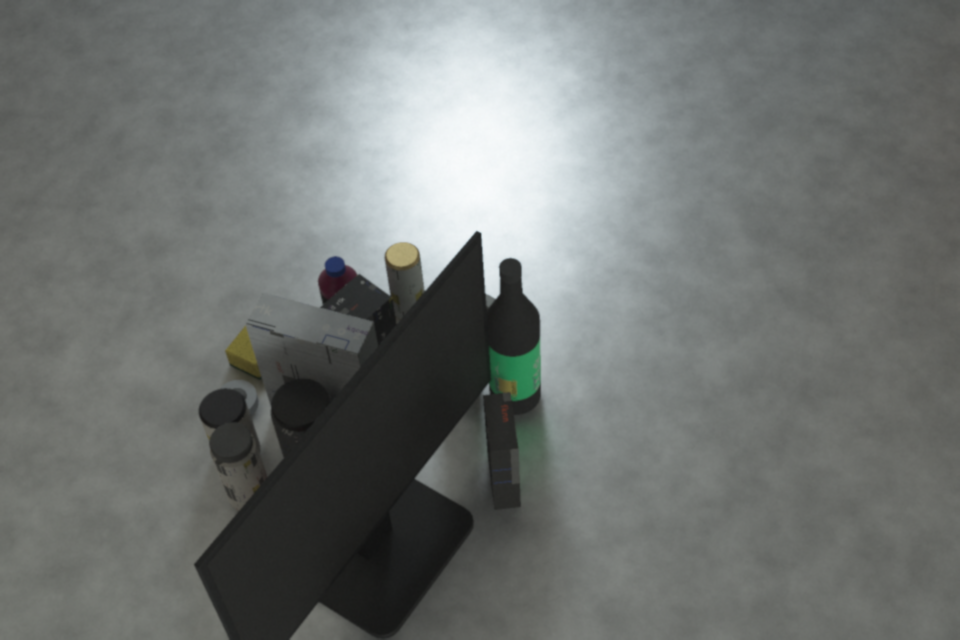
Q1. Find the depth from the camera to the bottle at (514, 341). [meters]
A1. 1.9

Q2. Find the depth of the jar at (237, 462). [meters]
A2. 1.8

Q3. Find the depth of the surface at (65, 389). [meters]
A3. 2.1

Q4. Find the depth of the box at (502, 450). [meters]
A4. 1.8

